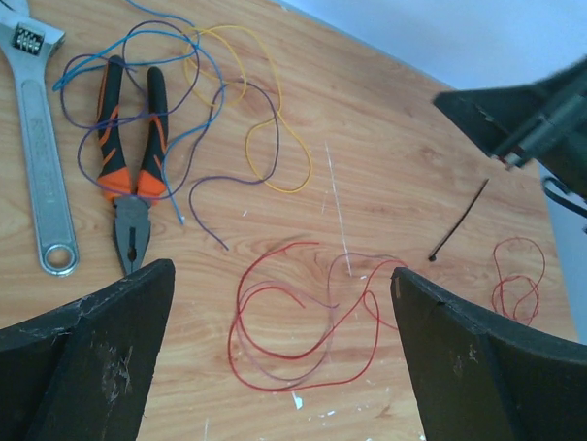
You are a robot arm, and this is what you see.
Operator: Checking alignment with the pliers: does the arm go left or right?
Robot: left
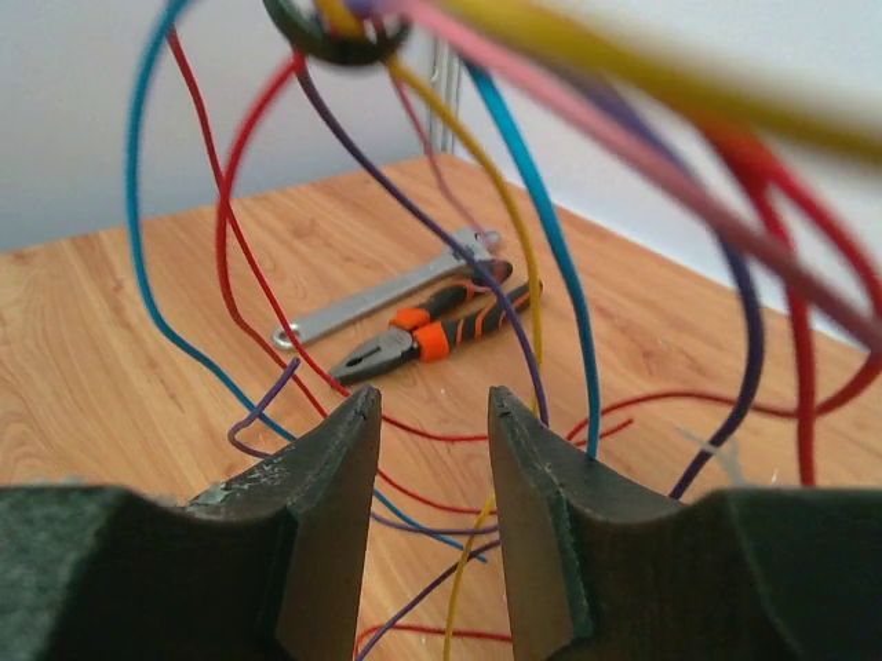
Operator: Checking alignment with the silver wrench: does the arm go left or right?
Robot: left
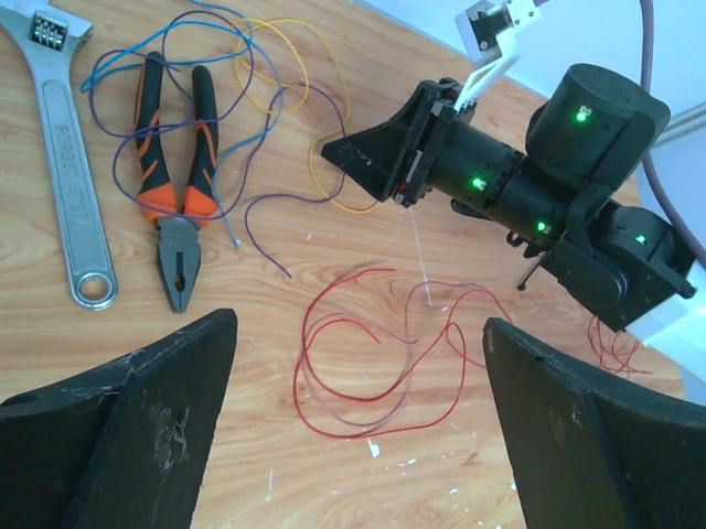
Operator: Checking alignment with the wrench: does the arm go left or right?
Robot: left
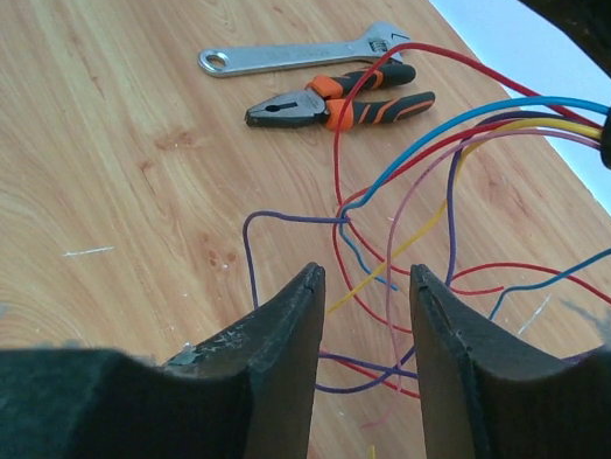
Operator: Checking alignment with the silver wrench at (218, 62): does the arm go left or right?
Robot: left
